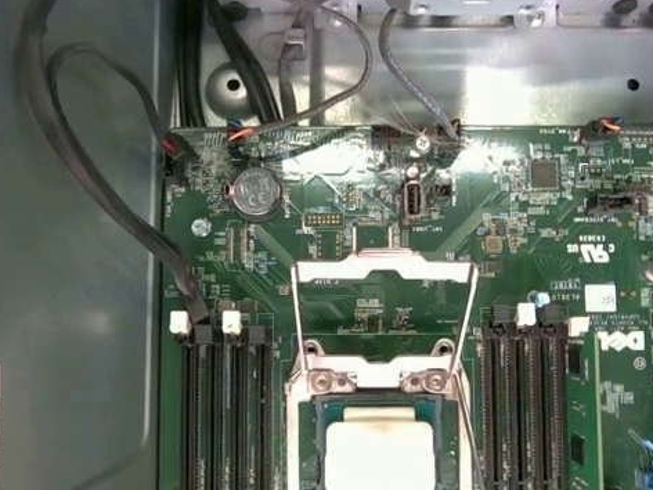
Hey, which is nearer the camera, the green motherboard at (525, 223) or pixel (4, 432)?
pixel (4, 432)
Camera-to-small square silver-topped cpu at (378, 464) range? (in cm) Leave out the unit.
20.9
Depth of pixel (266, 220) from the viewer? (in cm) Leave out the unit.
23.5
